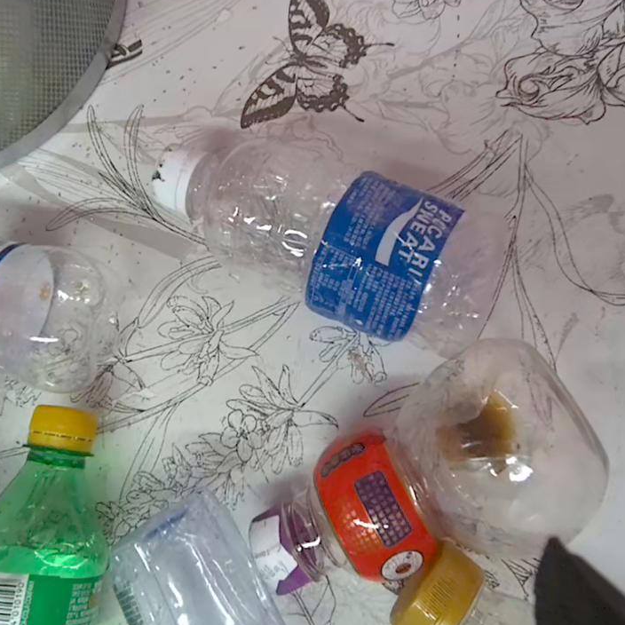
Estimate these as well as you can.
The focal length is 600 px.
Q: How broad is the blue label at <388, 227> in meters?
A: 0.045 m
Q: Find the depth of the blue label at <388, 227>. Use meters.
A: 0.246 m
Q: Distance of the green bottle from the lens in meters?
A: 0.243 m
